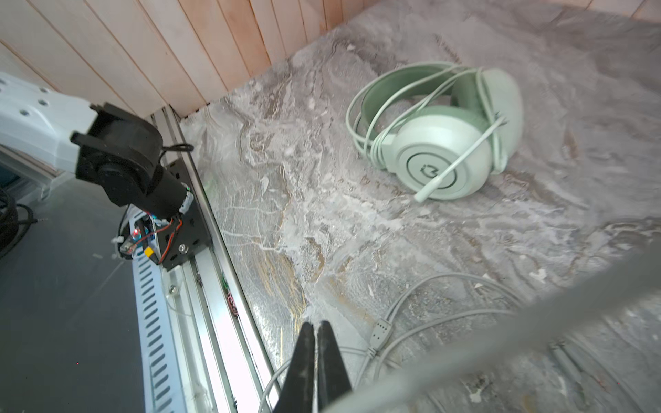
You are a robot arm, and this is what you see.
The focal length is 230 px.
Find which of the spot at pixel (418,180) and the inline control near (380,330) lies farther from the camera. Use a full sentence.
Of the spot at pixel (418,180) and the inline control near (380,330), the more distant from the viewpoint is the spot at pixel (418,180).

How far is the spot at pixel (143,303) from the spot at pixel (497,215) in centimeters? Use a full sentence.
The spot at pixel (497,215) lies at a distance from the spot at pixel (143,303) of about 44.7 cm.

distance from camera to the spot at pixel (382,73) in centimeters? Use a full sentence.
The spot at pixel (382,73) is at a depth of 43.7 cm.

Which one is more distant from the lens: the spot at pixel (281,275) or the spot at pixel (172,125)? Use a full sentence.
Between the spot at pixel (281,275) and the spot at pixel (172,125), the more distant from the lens is the spot at pixel (172,125).

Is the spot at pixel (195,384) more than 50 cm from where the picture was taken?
no

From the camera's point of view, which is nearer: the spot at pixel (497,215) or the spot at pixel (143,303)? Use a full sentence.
Of the spot at pixel (497,215) and the spot at pixel (143,303), the lower depth value goes to the spot at pixel (497,215).

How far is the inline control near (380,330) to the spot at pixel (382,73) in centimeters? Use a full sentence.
Taking depth into account, the inline control near (380,330) and the spot at pixel (382,73) are 41.1 cm apart.

